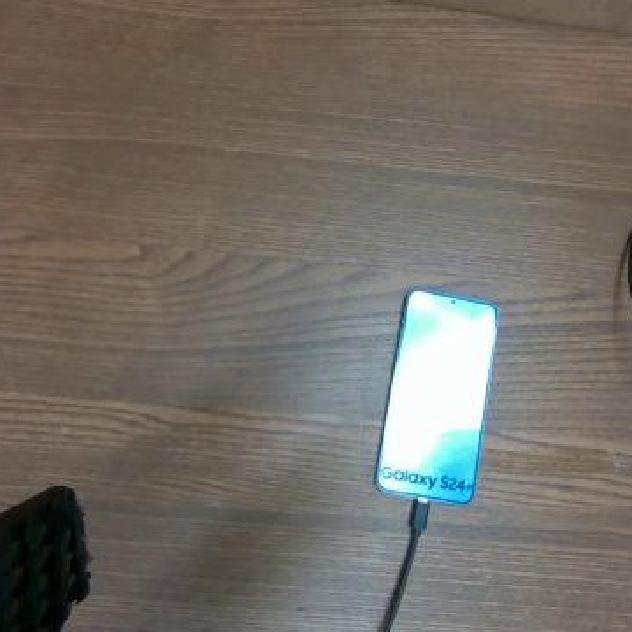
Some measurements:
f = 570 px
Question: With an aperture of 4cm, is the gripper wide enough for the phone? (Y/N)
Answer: N

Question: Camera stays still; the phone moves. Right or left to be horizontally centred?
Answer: left

